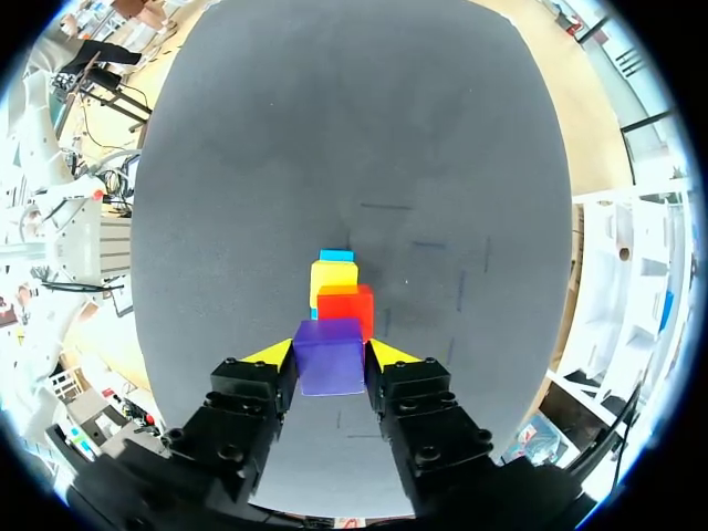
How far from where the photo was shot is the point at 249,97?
23.3cm

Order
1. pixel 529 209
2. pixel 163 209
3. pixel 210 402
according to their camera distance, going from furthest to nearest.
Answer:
pixel 163 209 → pixel 529 209 → pixel 210 402

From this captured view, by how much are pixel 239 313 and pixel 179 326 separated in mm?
108

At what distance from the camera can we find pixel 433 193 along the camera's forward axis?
0.231 meters

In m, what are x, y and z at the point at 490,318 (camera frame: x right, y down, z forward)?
(0.185, 0.073, 0.236)

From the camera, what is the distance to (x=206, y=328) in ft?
0.840

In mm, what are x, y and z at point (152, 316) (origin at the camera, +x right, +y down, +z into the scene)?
(-282, 89, 262)

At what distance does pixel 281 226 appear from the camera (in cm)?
24.2

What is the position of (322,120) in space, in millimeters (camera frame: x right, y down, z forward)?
(-19, -156, 231)

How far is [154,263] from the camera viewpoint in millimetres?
255

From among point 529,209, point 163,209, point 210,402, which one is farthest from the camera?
point 163,209

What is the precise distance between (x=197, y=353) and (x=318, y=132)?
322mm

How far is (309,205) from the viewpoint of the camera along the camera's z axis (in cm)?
23.9

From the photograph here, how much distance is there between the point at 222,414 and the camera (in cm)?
5.5

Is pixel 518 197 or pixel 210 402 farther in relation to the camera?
pixel 518 197

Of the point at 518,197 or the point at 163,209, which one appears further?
the point at 163,209

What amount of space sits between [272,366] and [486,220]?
0.850 feet

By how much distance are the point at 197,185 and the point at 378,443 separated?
0.429 m

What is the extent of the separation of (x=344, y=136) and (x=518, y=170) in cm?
22.6

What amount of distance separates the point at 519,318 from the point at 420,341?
0.146m

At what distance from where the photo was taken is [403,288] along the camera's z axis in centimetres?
24.0

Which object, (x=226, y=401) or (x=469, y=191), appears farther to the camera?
(x=469, y=191)

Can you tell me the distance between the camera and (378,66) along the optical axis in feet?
0.725
